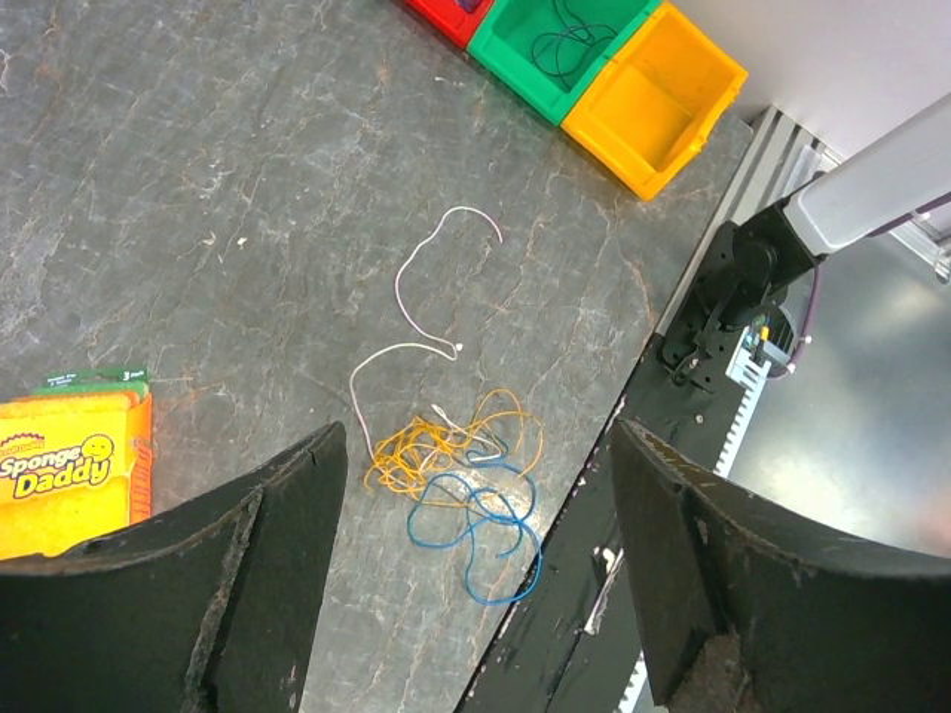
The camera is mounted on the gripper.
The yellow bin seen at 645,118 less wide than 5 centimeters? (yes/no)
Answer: no
